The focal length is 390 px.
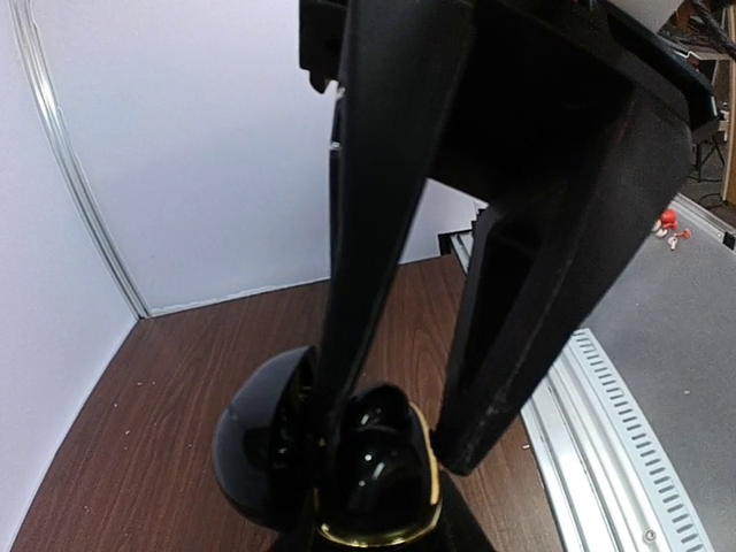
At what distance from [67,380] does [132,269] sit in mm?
304

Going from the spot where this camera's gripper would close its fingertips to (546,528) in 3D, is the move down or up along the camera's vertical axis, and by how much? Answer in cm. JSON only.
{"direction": "down", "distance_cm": 15.6}

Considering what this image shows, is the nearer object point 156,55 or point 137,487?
point 137,487

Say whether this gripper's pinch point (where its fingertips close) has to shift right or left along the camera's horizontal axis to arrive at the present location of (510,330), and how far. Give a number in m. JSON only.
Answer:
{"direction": "right", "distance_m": 0.023}

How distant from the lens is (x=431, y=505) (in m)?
0.07

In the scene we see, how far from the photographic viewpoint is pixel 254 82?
1.900ft

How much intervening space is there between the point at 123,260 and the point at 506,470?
84.9 cm

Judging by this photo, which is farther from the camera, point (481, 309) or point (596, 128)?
point (481, 309)

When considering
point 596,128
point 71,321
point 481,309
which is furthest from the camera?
point 71,321

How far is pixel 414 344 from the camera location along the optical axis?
51.6cm

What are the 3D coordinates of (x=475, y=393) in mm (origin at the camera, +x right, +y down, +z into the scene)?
(19, 20, 70)

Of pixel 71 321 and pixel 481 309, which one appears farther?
pixel 71 321

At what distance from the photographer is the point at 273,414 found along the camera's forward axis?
0.07m

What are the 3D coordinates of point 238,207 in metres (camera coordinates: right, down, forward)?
(-0.267, -0.153, 0.699)

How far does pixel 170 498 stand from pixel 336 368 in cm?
45.5

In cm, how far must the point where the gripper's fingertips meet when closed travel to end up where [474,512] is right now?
27.2

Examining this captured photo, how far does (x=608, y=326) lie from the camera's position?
44.6cm

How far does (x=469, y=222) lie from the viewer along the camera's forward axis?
74.2 cm

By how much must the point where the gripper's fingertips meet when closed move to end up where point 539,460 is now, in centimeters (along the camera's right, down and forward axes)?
(15.6, 11.4, 23.3)

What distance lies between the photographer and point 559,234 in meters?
0.06

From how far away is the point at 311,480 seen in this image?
6.8cm

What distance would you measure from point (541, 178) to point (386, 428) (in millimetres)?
67

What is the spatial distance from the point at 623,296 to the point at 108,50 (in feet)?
3.22

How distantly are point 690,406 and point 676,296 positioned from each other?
20.6 centimetres

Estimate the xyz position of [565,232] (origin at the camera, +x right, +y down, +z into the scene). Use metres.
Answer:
(0.033, -0.010, 0.062)

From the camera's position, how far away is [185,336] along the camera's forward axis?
0.66 m

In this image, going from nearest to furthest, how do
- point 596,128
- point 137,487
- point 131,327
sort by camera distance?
1. point 596,128
2. point 137,487
3. point 131,327
